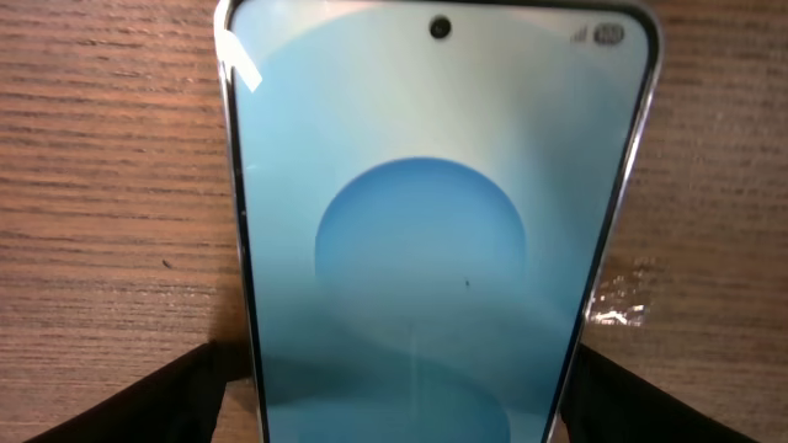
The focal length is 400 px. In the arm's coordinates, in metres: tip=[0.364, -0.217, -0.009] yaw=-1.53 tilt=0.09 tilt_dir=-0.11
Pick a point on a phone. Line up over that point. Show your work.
Phone: at (436, 118)
Where the gripper would land: (390, 363)
Offset right in the image ~ 0.007 m
Offset up in the image ~ 0.058 m
Image right, in the arm's axes = (cos(yaw), sin(yaw)) = (cos(-1.53), sin(-1.53)) = (0.041, -0.999)
Image up, in the arm's axes = (-sin(yaw), cos(yaw)) = (0.999, 0.041)
Move = offset right * image right + offset up * image up = 0.007 * (0.041, -0.999) + 0.058 * (0.999, 0.041) = (0.058, -0.005) m
Goal = tip + move = (0.364, -0.217) + (0.058, -0.005) = (0.422, -0.222) m
Length of the move = sqrt(0.058**2 + (-0.005)**2) = 0.058 m
Lined up already (within 0.02 m)? 0.058 >= 0.02, so no
